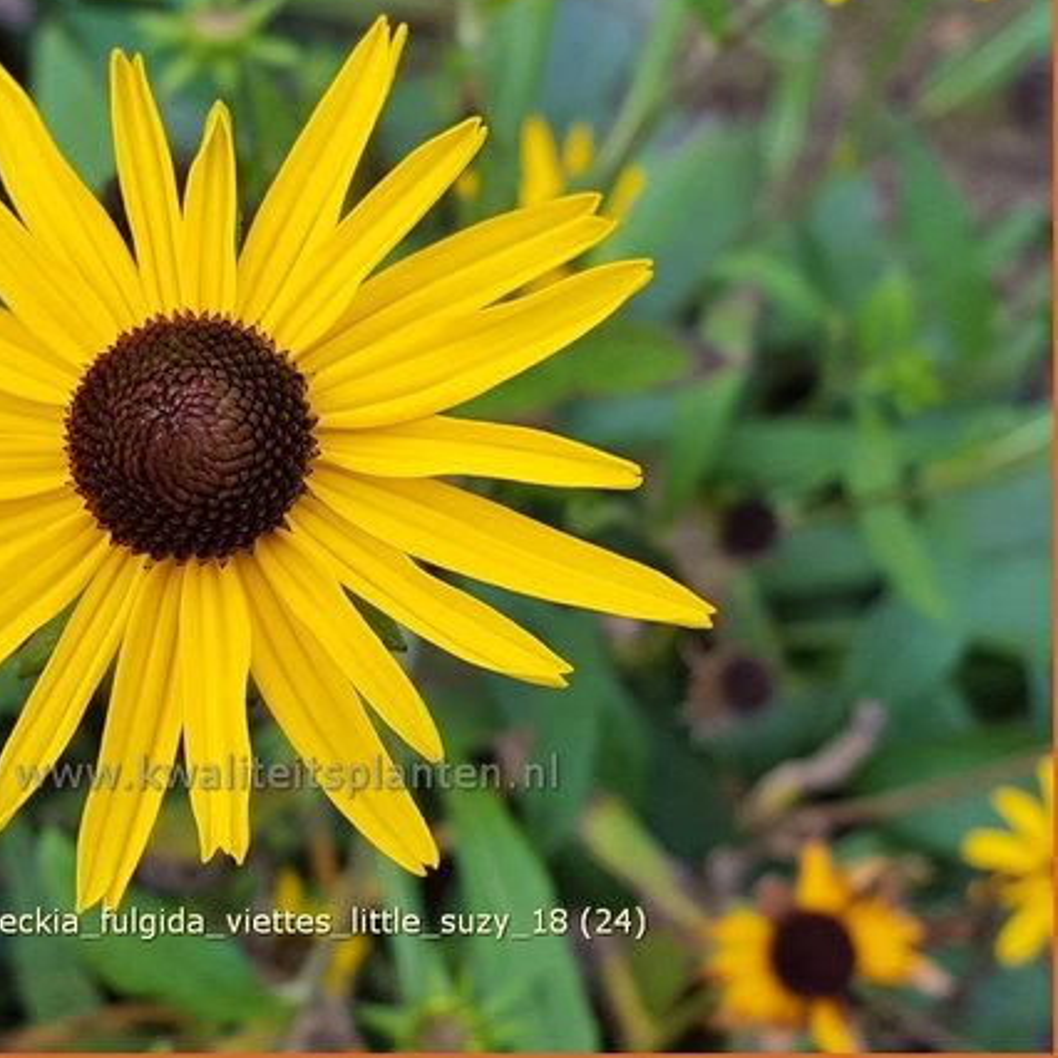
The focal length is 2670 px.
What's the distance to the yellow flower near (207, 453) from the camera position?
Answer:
18.1 cm
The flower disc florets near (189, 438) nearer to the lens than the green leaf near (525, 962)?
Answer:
yes
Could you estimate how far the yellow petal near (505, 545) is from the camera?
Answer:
18.1 cm
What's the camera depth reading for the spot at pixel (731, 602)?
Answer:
28.8 cm
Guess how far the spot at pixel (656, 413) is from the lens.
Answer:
29.3 cm
